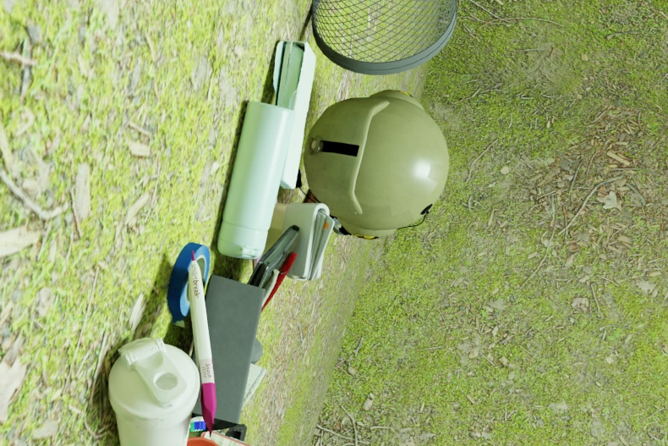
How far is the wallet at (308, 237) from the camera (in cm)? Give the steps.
Opposite edges: (312, 203), (297, 279)
Real span parallel to the image plane ~ 11.7 cm
Span in pixels = sqrt((312 - 297)**2 + (279 - 203)**2) = 77 px
Focal length ~ 780 px
Distance from the camera = focal length * real span / span in pixels = 780 * 11.7 / 77 = 118.5 cm
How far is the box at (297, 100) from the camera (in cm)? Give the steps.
Opposite edges: (296, 41), (284, 188)
Real span parallel to the image plane ~ 20.7 cm
Span in pixels = sqrt((296 - 284)**2 + (188 - 41)**2) = 147 px
Distance from the camera = focal length * real span / span in pixels = 780 * 20.7 / 147 = 109.8 cm
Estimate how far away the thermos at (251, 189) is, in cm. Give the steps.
Opposite edges: (271, 104), (239, 258)
Real span parallel to the image plane ~ 20.9 cm
Span in pixels = sqrt((271 - 239)**2 + (258 - 104)**2) = 157 px
Distance from the camera = focal length * real span / span in pixels = 780 * 20.9 / 157 = 103.8 cm
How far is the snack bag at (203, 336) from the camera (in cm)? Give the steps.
Opposite edges: (192, 260), (212, 430)
Real span parallel to the image plane ~ 18.8 cm
Span in pixels = sqrt((212 - 192)**2 + (430 - 260)**2) = 171 px
Distance from the camera = focal length * real span / span in pixels = 780 * 18.8 / 171 = 85.8 cm
